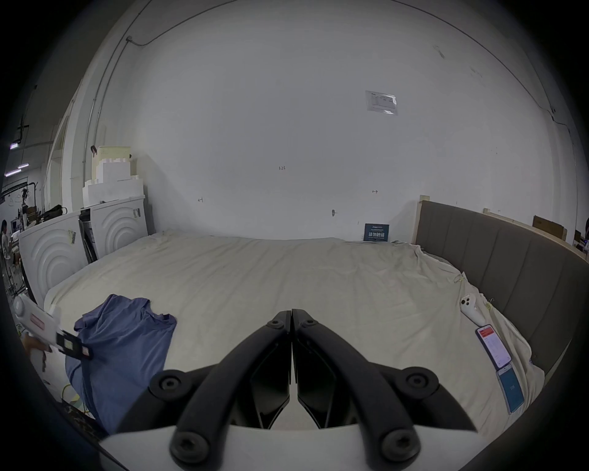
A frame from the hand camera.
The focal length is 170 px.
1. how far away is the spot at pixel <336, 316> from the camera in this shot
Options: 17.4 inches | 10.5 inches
17.4 inches
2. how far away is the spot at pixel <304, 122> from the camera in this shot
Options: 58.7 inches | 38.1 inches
38.1 inches
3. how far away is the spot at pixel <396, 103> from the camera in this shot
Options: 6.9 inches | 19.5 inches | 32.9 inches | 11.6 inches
32.9 inches
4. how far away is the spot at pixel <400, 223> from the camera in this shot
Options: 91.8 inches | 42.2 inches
42.2 inches
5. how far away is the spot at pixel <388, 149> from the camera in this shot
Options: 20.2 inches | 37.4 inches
37.4 inches
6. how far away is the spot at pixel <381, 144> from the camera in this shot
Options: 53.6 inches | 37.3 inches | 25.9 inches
37.3 inches
